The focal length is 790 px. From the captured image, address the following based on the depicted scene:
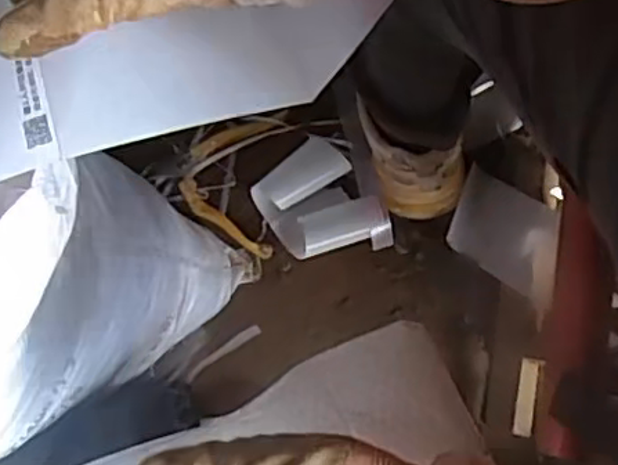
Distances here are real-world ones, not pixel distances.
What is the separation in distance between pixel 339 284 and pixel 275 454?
423 mm

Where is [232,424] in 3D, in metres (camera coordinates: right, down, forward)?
(-0.052, 0.126, 0.550)

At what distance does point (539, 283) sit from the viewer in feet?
2.270

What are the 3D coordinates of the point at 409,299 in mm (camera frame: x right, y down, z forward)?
(91, 59, 746)

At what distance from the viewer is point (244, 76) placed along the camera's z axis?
379 mm

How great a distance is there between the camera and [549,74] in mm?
445

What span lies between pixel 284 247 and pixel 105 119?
0.418 meters

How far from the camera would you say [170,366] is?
72.0 cm

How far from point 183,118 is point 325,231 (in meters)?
0.394

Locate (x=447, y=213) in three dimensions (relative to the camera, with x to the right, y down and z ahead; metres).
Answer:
(0.125, -0.019, 0.735)

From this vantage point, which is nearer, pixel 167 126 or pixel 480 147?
pixel 167 126

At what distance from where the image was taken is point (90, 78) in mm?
346

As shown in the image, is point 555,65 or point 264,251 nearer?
point 555,65

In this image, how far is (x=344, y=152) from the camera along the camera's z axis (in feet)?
2.484

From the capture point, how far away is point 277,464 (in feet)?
1.067

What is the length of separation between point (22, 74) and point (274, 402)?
305 millimetres

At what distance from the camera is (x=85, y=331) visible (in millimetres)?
510

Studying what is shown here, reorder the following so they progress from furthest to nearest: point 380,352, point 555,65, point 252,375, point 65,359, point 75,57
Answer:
point 252,375
point 380,352
point 65,359
point 555,65
point 75,57

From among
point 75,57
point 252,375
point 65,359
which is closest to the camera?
point 75,57

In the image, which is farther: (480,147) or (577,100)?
(480,147)

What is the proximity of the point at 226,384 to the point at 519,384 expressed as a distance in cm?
25.3

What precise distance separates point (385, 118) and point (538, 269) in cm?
18.9

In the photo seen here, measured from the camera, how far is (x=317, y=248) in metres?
0.733
